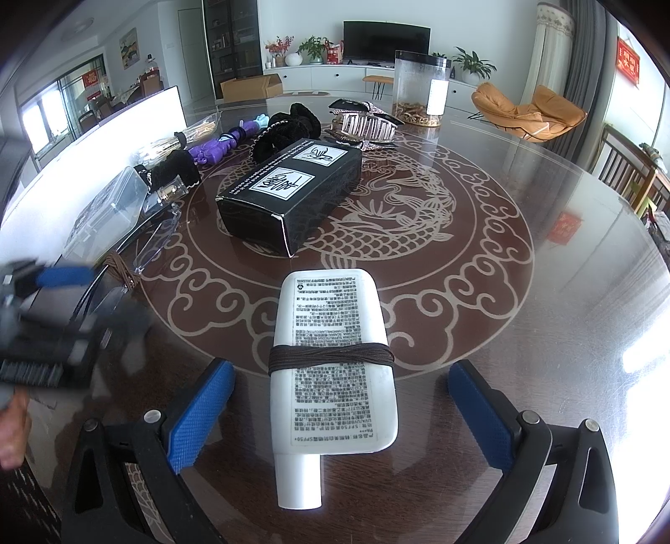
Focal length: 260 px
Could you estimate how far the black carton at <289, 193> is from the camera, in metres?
Approximately 0.140 metres.
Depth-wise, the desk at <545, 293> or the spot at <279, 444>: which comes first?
The spot at <279, 444>.
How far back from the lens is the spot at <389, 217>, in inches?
The camera is 7.0 inches from the spot at <389, 217>.
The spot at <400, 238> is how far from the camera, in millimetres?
Approximately 166 millimetres.
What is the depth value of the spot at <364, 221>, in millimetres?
That's 176 millimetres.
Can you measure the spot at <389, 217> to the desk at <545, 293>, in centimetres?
Estimated: 12.8 centimetres.
